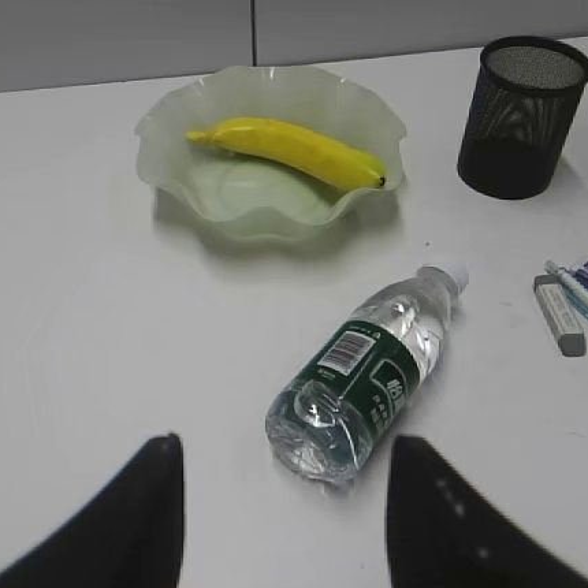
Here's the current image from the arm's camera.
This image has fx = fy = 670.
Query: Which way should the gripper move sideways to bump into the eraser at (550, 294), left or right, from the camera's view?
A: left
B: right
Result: B
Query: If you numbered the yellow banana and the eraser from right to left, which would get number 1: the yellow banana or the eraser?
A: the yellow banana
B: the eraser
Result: B
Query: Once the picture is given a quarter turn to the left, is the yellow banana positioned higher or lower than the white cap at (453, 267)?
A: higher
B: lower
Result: B
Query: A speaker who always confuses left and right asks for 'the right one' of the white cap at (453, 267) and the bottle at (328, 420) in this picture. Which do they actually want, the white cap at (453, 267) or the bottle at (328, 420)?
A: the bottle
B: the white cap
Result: A
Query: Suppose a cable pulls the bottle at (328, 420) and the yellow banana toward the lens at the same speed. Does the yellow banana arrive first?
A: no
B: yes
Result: A
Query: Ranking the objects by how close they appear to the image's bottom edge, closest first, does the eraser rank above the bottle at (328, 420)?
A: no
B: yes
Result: A
